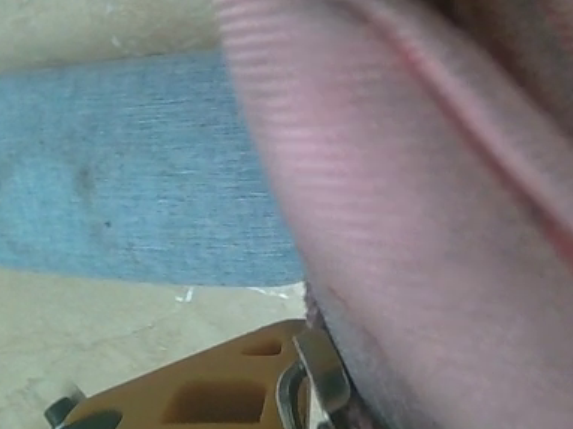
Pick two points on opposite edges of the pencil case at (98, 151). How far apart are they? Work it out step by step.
Real size ≈ 5.7 cm
Edge pixels: (90, 65), (111, 278)
Size in pixels = √((111 - 90)² + (278 - 65)²) = 214 px
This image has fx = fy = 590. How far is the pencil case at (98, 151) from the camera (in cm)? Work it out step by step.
Depth = focal length · real size / size in pixels = 590 · 5.7 / 214 = 15.7 cm
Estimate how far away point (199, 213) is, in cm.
14.3
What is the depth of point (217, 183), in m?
0.141
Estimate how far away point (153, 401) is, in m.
0.066
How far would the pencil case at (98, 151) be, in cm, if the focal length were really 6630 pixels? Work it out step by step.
Depth = focal length · real size / size in pixels = 6630 · 5.7 / 214 = 176.6 cm
